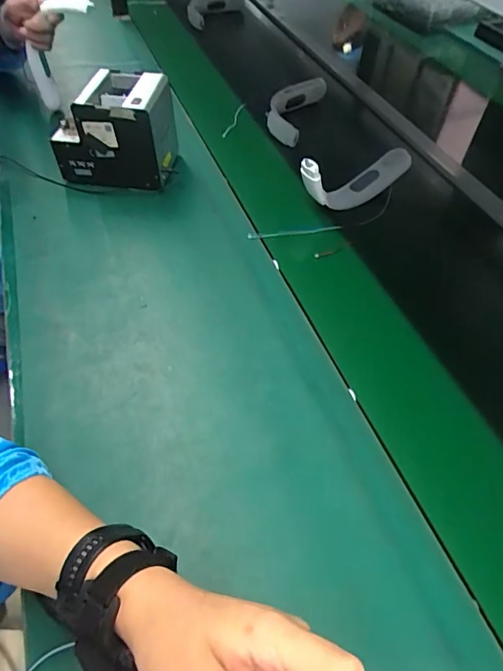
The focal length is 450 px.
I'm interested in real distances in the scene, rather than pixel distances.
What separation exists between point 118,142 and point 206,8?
3.141 feet

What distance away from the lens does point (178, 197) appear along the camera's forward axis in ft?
2.641

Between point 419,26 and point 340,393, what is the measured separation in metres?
1.408

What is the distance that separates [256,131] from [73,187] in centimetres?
40.2

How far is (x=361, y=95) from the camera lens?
107.6cm

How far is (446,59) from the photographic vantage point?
146.0cm

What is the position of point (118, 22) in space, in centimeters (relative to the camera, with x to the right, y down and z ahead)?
(-38.6, -91.1, 130.3)

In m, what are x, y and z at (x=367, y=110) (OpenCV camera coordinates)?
(0.271, -0.527, 1.048)

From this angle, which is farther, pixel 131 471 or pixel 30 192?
pixel 30 192

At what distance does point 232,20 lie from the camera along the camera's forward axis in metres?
1.436

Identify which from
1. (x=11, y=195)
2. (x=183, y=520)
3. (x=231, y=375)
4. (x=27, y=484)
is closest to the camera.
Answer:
(x=27, y=484)

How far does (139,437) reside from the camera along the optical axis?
1.674ft

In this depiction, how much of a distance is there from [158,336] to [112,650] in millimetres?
374

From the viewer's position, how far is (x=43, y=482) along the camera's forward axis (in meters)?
0.399

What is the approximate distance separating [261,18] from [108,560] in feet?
5.261

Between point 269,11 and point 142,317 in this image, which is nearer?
point 142,317

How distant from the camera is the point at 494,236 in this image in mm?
1120

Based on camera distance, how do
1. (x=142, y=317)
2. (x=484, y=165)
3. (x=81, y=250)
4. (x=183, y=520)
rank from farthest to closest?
1. (x=484, y=165)
2. (x=81, y=250)
3. (x=142, y=317)
4. (x=183, y=520)

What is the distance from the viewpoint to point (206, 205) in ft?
2.627

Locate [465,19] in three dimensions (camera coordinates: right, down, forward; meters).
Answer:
(0.642, -0.949, 1.344)

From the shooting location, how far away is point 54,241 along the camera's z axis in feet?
2.423

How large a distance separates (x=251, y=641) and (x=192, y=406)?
1.061ft

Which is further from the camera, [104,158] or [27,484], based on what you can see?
[104,158]
